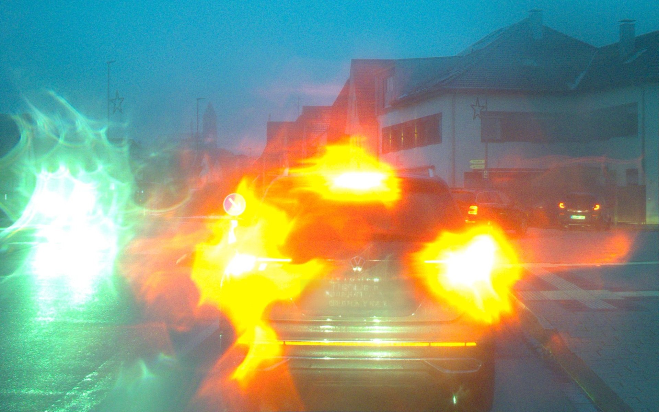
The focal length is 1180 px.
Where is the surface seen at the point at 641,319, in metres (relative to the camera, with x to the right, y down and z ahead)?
(3.29, 1.22, 12.30)

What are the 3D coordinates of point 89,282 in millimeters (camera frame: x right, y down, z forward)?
(-3497, 1179, 17298)

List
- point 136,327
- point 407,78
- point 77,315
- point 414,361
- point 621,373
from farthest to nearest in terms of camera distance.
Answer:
1. point 407,78
2. point 77,315
3. point 136,327
4. point 621,373
5. point 414,361

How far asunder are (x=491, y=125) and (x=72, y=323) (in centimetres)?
5479

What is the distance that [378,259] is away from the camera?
7.10m

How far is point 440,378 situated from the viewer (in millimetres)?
7030

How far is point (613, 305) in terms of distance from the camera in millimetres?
13519

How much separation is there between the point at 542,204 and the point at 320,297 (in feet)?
181

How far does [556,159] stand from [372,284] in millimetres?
61128

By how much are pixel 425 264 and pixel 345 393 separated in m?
0.91

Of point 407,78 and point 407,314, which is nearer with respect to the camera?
point 407,314

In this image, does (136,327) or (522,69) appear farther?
(522,69)

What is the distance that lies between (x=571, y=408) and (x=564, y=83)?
60010 mm

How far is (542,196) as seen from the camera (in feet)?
200

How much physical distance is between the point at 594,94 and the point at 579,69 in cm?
354

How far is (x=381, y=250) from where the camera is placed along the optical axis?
7094 millimetres

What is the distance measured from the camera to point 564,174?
67048mm

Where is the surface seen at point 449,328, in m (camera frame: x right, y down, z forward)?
(0.74, 0.75, 7.08)

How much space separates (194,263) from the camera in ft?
72.8

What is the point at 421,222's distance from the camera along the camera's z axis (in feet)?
23.1

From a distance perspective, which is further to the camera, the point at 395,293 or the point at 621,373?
the point at 621,373

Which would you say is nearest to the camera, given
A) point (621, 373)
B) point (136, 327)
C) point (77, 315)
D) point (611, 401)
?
point (611, 401)

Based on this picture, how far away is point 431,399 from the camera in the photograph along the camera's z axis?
695cm
